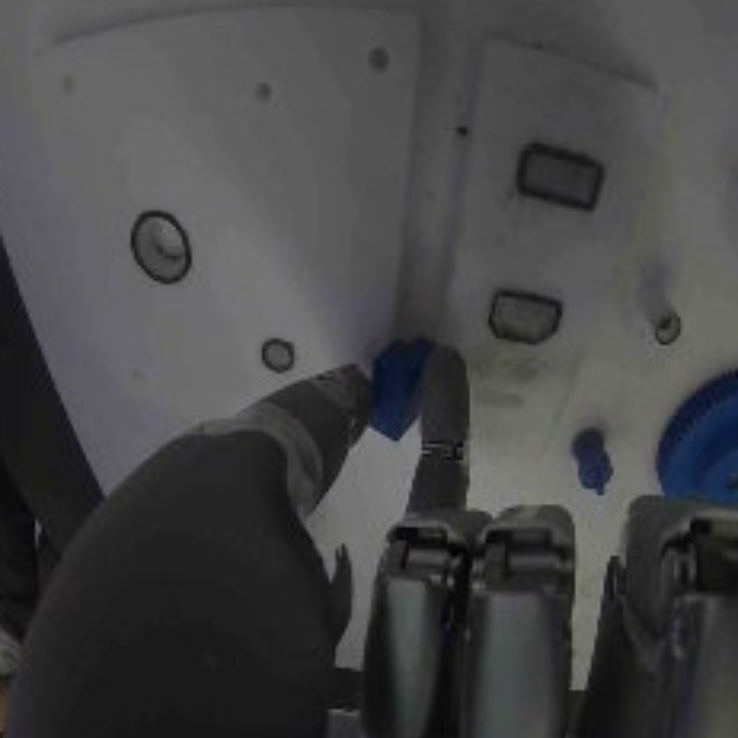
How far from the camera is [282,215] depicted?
4.96 inches

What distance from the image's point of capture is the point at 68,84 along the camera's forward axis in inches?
4.18

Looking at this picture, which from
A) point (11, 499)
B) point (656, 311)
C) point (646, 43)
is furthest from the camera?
point (11, 499)

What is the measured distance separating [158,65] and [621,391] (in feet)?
0.58

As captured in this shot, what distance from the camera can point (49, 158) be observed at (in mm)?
120

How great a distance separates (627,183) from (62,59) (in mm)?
166

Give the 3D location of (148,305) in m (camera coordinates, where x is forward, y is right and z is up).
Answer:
(0.144, -0.078, 0.021)

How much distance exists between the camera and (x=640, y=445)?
164mm

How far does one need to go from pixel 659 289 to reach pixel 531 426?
0.201ft

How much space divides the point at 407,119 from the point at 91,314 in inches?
5.17

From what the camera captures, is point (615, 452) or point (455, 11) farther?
point (615, 452)

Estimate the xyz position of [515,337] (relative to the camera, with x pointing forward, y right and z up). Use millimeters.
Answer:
(139, 48, 9)

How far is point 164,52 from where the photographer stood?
0.10m

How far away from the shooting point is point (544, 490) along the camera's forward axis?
0.18 m

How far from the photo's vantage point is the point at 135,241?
0.13m

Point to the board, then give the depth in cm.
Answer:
[209, 55], 10.3 cm

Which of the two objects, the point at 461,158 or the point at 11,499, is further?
the point at 11,499

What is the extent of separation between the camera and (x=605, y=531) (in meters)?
0.19
